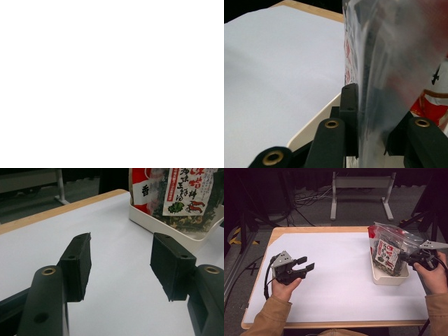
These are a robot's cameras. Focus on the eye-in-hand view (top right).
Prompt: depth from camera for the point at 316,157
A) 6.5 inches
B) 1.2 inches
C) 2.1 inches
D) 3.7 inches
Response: C

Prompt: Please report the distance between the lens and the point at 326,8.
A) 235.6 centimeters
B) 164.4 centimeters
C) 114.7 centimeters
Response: B

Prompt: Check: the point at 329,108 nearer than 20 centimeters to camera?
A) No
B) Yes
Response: A

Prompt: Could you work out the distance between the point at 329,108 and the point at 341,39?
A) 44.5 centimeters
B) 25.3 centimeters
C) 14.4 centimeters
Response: B

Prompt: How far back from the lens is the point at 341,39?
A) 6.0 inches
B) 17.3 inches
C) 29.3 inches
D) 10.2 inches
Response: B

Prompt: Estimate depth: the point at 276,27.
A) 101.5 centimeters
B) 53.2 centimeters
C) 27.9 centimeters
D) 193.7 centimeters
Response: B

